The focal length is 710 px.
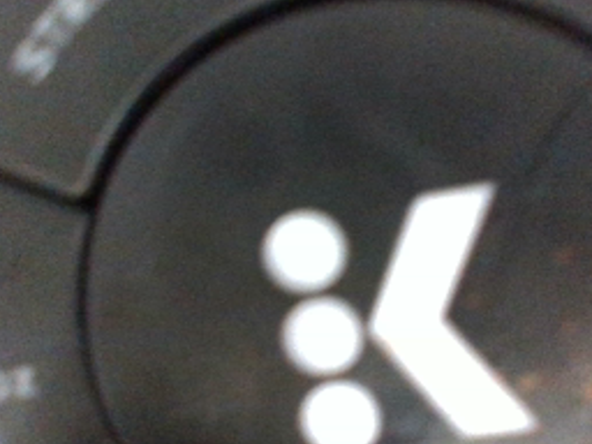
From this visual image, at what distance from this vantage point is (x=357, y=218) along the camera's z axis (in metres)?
0.041

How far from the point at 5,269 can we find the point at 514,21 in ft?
0.110

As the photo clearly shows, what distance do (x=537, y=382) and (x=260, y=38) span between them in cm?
2.6

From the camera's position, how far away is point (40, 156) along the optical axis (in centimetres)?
4.3

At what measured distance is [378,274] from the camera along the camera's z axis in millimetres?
42

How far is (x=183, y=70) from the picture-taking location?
4.2 centimetres

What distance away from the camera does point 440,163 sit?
0.040m

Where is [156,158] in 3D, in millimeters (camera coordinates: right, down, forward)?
(-8, -4, 43)

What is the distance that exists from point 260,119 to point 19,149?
0.048ft

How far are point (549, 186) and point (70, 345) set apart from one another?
30mm

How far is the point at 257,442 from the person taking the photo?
0.145 ft

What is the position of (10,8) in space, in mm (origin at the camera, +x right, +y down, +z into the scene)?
(-17, -12, 43)

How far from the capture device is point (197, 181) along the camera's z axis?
4.3 centimetres

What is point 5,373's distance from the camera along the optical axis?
0.046m

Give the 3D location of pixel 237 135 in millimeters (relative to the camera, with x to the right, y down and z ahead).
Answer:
(-3, -5, 42)

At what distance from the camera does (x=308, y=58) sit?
41mm
